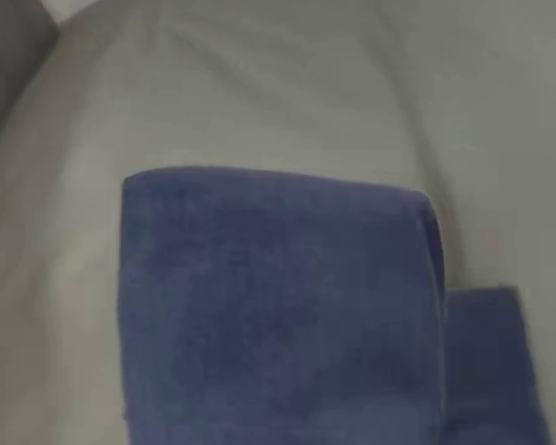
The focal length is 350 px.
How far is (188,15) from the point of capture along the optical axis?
484 millimetres

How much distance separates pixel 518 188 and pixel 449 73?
0.15 m

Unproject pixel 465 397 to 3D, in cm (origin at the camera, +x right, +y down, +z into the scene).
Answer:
(10.2, 8.8, 15.3)

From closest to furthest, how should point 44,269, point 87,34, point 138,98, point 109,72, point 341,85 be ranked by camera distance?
point 44,269
point 341,85
point 138,98
point 109,72
point 87,34

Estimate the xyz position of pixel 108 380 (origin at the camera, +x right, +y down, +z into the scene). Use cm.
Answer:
(-11.6, 10.0, 20.0)

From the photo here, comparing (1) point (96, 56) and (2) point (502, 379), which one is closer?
(2) point (502, 379)

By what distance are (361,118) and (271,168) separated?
0.287 feet

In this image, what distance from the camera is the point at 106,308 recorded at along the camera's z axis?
230 mm

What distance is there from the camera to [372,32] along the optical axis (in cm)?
36.6

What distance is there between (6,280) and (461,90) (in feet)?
1.52

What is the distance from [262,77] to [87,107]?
0.22 m

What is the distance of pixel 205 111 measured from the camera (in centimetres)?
32.3

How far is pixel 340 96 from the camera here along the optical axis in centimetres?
30.2

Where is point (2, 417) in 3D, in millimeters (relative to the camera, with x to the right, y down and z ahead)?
(-235, 145, 200)

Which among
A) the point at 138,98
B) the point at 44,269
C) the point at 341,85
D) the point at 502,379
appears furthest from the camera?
the point at 138,98

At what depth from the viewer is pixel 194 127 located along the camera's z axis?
31.3 centimetres

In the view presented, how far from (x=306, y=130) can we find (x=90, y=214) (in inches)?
7.73

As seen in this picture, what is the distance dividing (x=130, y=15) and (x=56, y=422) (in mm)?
655

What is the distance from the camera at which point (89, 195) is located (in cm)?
29.7

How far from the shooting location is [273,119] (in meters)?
0.30

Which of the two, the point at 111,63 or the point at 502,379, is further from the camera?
the point at 111,63

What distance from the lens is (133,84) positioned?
390 mm

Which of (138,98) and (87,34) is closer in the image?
(138,98)
